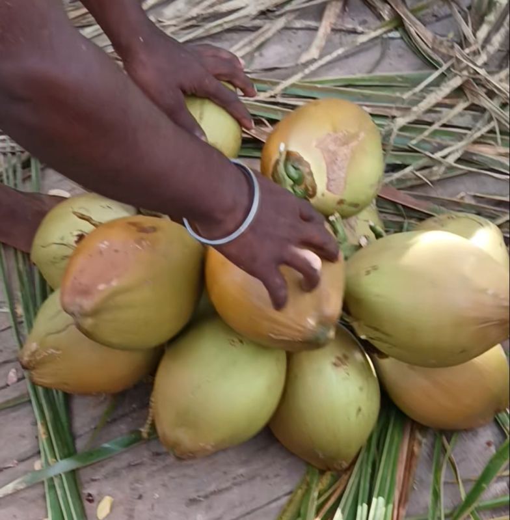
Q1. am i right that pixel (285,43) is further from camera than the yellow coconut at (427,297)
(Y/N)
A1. Y

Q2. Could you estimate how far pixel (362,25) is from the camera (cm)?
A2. 192.3 cm

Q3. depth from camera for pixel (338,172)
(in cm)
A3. 144.5 cm

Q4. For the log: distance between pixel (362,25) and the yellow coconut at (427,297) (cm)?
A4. 76.0 cm

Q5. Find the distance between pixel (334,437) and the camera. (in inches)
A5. 56.4 in

